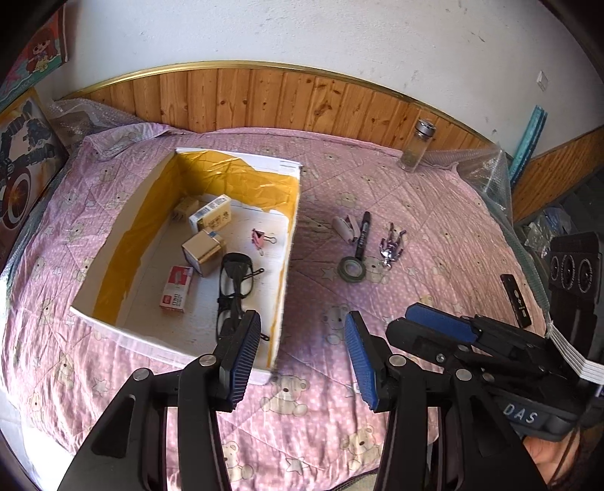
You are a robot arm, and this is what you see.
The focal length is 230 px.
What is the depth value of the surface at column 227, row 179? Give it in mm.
It's 381 millimetres away.
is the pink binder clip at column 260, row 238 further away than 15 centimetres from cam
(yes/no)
yes
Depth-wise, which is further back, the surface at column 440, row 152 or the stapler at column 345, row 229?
The surface at column 440, row 152.
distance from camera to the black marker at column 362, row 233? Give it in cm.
Somewhere near 43.6 centimetres.
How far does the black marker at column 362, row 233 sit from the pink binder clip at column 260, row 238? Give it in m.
Close to 0.198 metres.
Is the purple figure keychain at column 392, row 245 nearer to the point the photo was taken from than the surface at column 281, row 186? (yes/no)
no
